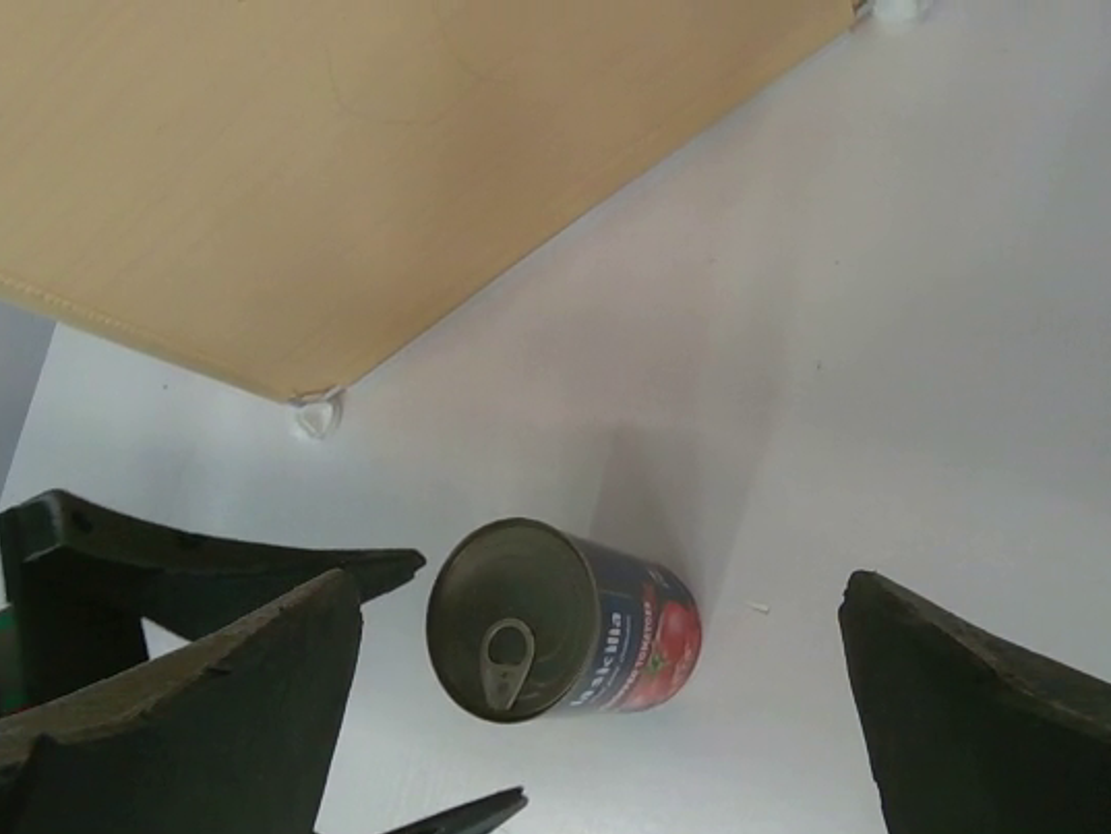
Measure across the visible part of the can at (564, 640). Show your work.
True size ≈ 6.5 cm
Endpoints: (554, 529), (571, 713)
Apparent size = sqrt((571 - 554)^2 + (713 - 529)^2) = 185 px
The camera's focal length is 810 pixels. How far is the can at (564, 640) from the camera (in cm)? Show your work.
Distance from the camera = focal length * true size / apparent size = 810 * 6.5 / 185 = 28.5 cm
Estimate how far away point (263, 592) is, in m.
0.26
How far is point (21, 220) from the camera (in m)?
0.32
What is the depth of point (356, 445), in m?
0.49
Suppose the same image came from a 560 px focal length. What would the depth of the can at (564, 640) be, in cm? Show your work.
Distance from the camera = focal length * true size / apparent size = 560 * 6.5 / 185 = 19.7 cm
